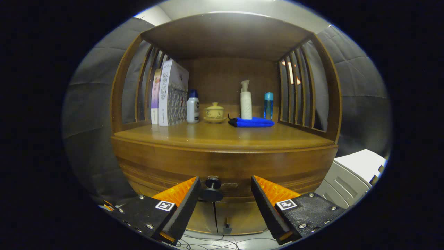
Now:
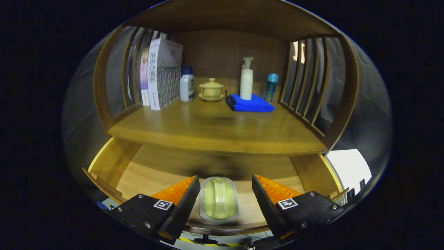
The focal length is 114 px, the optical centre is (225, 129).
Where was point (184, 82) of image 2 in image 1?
[190, 104]
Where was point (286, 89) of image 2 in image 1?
[283, 107]
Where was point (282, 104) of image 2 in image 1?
[282, 122]
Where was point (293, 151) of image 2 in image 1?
[298, 146]
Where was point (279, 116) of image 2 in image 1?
[280, 128]
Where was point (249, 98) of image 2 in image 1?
[250, 118]
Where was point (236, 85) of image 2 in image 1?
[237, 110]
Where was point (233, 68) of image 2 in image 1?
[233, 95]
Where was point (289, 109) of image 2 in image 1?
[289, 124]
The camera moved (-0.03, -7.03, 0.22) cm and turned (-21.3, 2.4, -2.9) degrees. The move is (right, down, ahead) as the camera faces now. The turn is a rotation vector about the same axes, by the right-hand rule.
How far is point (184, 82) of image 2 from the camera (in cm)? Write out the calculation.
In image 1: (190, 104)
Lens distortion: too large to triangulate
Depth ≈ 30.3 cm
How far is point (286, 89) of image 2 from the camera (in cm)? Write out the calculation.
In image 1: (283, 107)
Lens distortion: too large to triangulate
Depth ≈ 40.3 cm
